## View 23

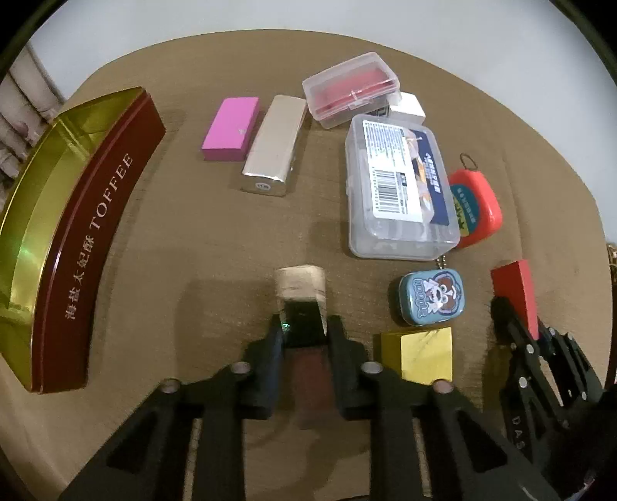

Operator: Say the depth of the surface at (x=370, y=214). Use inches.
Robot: 5.2 inches
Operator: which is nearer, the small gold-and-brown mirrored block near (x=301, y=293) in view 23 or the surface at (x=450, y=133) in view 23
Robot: the small gold-and-brown mirrored block near (x=301, y=293) in view 23
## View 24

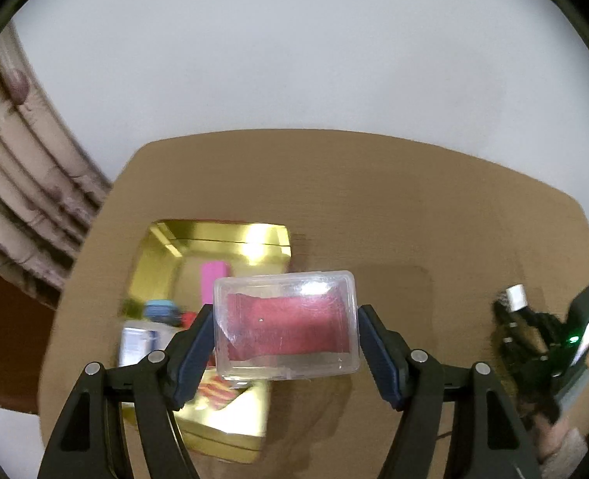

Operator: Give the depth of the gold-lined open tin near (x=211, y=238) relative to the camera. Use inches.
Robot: 11.2 inches
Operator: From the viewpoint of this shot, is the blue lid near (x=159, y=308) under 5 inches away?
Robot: no
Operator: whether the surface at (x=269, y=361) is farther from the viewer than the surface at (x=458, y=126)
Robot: no
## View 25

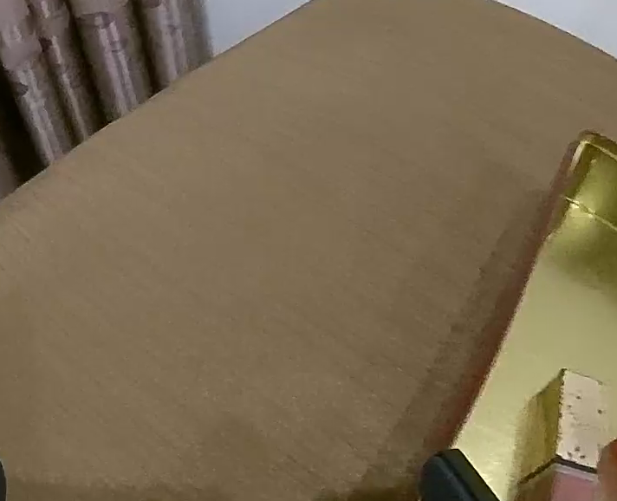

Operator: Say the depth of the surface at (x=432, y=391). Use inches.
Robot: 7.8 inches
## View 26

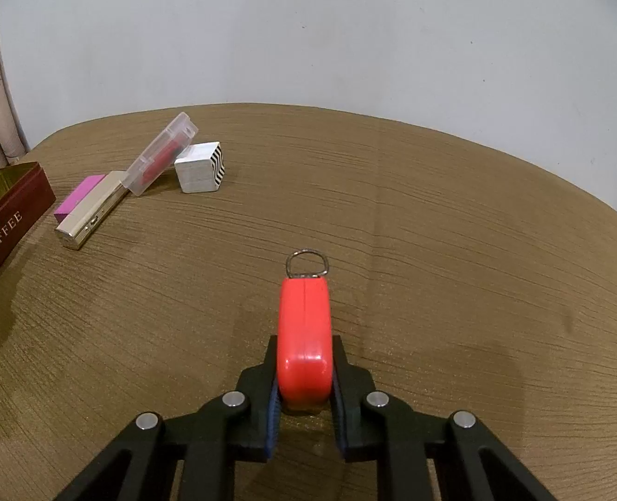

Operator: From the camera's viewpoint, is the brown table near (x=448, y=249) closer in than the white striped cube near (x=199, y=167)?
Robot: yes
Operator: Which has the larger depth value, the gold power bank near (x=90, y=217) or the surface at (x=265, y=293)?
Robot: the gold power bank near (x=90, y=217)
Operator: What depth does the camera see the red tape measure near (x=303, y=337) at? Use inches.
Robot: 3.5 inches
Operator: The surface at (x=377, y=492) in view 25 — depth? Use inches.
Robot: 6.7 inches
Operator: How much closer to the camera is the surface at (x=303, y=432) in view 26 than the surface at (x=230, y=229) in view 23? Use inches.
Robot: 2.5 inches
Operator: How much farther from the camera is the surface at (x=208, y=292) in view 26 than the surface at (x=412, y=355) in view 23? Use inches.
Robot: 1.4 inches
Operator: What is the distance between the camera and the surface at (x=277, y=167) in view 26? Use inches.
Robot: 9.5 inches
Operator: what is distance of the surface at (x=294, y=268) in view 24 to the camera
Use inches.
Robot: 9.8 inches
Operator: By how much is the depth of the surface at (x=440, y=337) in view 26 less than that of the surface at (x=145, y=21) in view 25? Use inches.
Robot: 21.2 inches
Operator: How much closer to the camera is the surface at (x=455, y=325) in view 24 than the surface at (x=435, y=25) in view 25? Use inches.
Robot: 8.0 inches
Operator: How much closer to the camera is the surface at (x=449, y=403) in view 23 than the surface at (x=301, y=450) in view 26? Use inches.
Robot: 1.7 inches
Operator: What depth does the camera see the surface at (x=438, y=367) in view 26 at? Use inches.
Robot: 4.8 inches
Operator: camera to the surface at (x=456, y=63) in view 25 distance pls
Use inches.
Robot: 14.0 inches
